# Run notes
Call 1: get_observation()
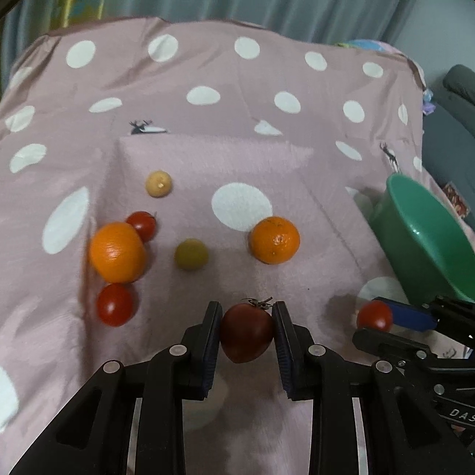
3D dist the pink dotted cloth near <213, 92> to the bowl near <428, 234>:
49.7 centimeters
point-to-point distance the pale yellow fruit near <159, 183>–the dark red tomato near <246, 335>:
17.1 centimeters
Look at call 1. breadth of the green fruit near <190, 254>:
2.8 centimeters
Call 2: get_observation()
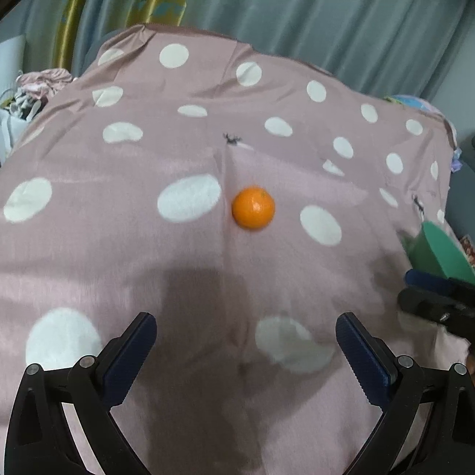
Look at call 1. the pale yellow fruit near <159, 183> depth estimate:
20.5 centimeters
